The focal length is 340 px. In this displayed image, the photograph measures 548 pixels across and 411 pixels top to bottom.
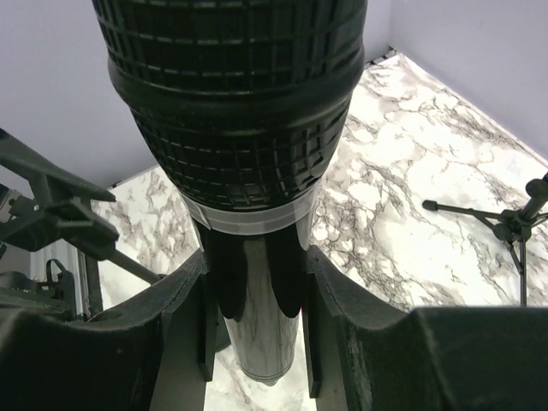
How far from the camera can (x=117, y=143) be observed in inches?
25.40

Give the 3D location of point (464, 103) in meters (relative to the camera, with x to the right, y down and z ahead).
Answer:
(0.336, -0.186, 0.594)

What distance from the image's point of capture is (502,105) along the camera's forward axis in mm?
538

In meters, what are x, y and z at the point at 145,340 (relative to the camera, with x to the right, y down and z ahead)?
(-0.022, 0.022, 0.056)

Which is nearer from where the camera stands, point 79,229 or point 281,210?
point 281,210

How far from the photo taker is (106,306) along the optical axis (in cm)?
52.7

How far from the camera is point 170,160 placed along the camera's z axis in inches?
2.44

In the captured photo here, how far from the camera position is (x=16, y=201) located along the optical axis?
10.68 inches

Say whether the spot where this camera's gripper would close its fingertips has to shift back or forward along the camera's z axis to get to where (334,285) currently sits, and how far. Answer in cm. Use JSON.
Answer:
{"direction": "back", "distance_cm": 5.6}

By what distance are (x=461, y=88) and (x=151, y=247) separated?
0.617 meters

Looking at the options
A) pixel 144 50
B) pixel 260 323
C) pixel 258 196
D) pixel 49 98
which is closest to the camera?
pixel 144 50

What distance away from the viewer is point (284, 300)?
4.07 inches

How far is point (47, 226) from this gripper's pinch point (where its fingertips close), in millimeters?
188

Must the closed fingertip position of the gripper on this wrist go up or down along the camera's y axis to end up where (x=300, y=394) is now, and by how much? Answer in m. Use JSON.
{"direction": "down", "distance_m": 0.209}

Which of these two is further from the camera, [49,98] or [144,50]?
[49,98]

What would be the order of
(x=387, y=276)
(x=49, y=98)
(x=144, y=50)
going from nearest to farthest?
(x=144, y=50), (x=387, y=276), (x=49, y=98)

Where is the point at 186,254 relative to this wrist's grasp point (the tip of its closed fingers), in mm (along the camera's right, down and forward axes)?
(-141, 58, 399)

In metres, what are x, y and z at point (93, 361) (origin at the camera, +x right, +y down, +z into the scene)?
(-0.026, 0.022, 0.047)

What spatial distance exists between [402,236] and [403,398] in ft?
1.573

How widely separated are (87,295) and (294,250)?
57.3cm

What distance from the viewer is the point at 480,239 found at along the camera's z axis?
461 millimetres

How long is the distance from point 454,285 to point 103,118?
0.624m

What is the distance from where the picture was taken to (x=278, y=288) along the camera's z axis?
0.319 ft

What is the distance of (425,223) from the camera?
490 millimetres

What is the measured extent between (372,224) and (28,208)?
420 mm

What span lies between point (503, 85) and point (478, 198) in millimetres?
189
